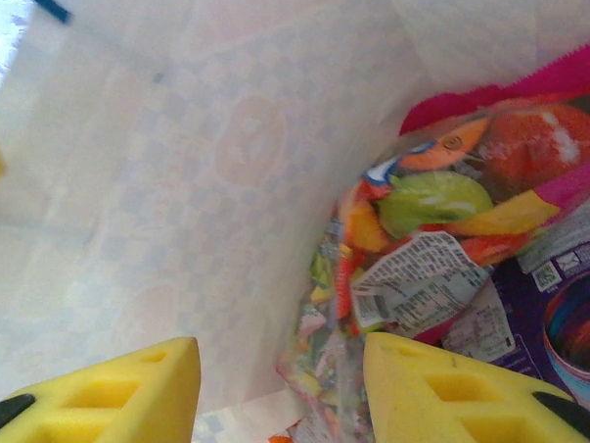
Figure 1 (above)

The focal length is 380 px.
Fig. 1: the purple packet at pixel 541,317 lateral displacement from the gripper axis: Right 13 cm
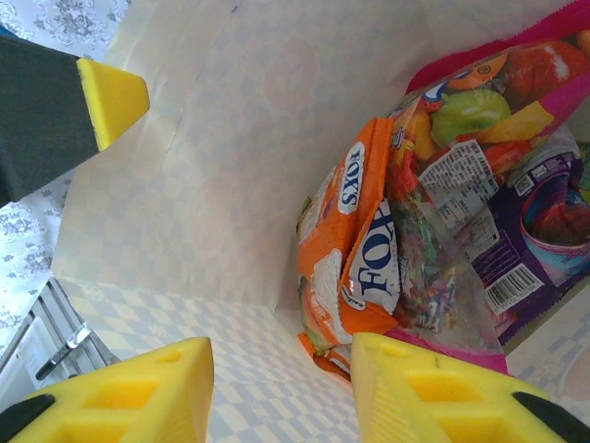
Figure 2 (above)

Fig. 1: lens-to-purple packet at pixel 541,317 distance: 18 cm
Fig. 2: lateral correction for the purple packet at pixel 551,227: Right 16 cm
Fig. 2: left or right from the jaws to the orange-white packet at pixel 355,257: Right
